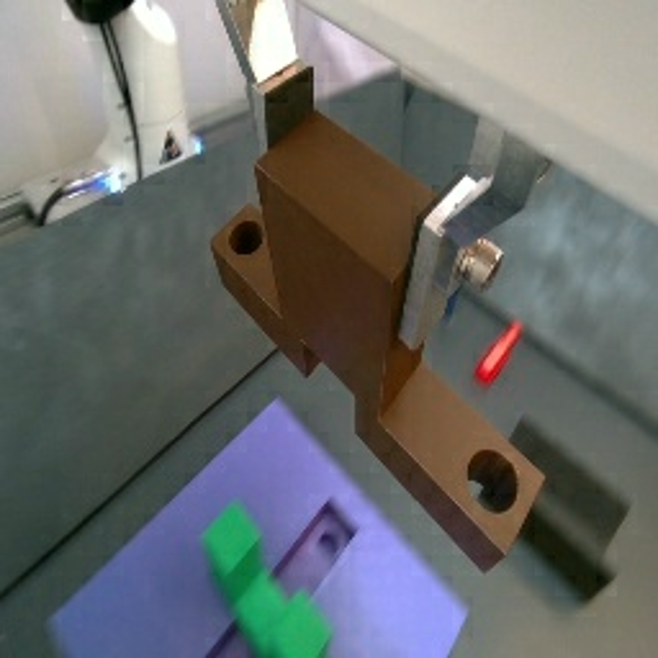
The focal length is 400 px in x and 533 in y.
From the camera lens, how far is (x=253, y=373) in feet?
1.69

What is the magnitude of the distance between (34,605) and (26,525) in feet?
0.17

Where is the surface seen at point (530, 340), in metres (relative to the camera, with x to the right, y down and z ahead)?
(0.306, 0.010, 0.585)

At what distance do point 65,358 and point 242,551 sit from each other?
236 mm

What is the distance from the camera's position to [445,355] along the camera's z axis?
558 millimetres

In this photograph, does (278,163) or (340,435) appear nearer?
(278,163)

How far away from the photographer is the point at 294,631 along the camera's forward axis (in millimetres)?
260

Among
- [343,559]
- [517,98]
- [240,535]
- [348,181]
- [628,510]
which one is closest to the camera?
[517,98]

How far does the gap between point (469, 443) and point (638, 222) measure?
1.724 ft

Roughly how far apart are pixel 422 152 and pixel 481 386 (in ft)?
1.06

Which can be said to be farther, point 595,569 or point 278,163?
point 595,569

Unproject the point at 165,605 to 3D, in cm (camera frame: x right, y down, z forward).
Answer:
(-12.1, 16.0, 31.1)

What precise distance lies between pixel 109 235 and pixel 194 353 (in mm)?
128

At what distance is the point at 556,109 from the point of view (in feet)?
0.19

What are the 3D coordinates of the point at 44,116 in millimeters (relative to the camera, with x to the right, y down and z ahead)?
(-520, -304, 750)

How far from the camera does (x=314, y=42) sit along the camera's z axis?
85.8 centimetres

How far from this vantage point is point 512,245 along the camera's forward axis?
605 millimetres

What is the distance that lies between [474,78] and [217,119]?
3.269ft

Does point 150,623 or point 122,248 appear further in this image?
point 122,248

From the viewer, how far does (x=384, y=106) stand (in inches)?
26.54

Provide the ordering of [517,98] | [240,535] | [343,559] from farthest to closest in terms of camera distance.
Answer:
1. [343,559]
2. [240,535]
3. [517,98]

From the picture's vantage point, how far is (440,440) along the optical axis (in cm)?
17.8

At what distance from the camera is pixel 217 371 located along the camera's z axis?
18.91 inches
